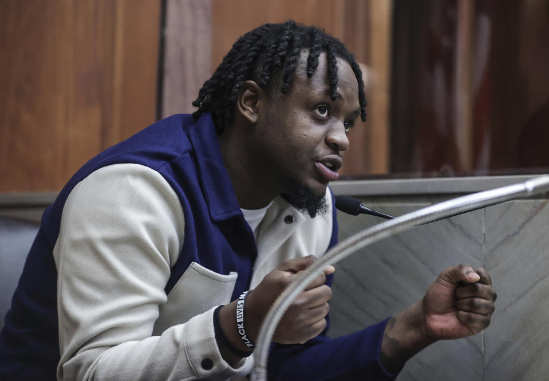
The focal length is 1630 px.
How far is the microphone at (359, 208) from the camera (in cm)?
201.1
